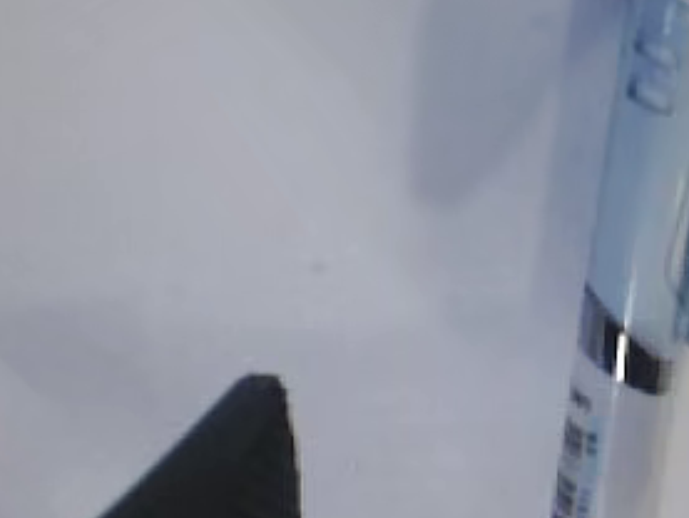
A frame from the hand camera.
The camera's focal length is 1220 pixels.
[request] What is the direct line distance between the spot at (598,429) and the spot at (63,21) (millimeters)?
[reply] Close to 80 mm.
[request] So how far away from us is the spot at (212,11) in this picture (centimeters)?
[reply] 14.4 cm from the camera.
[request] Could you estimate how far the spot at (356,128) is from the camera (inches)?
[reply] Roughly 5.7 in from the viewpoint.
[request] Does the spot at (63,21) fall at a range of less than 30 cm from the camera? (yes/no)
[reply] yes
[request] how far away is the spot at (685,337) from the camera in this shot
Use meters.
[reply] Looks like 0.141 m.
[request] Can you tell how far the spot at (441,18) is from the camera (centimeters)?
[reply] Around 13.6 cm.
